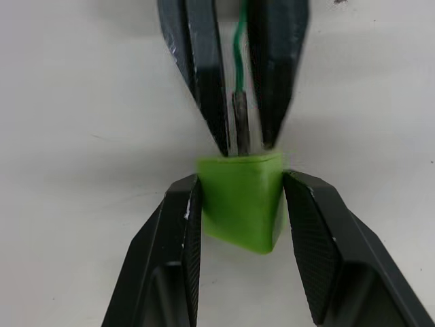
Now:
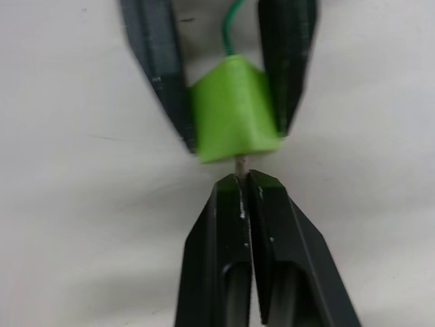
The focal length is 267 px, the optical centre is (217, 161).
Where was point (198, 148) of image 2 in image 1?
moved
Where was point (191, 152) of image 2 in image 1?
moved
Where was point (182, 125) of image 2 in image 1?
moved
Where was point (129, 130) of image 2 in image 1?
[121, 133]
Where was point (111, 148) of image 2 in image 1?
[100, 148]
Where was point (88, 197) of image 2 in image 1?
[71, 194]
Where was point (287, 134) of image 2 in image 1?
moved
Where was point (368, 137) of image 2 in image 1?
[361, 177]
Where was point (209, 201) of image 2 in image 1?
on the gripper
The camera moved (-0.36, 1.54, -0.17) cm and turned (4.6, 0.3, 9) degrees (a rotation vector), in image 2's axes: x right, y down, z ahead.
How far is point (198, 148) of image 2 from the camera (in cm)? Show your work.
Same point in image 1: it moved, so can't triangulate
Depth by eye ~ 8.9 cm
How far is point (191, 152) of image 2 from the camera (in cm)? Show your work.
Same point in image 1: it moved, so can't triangulate
Depth by eye ~ 9.0 cm
